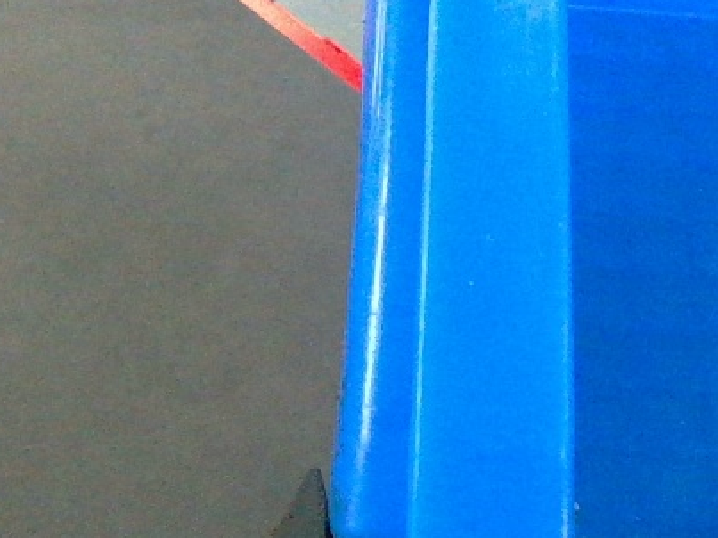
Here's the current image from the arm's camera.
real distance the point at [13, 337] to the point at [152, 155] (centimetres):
21
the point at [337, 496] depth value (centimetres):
7
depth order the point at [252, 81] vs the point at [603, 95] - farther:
point at [252, 81]
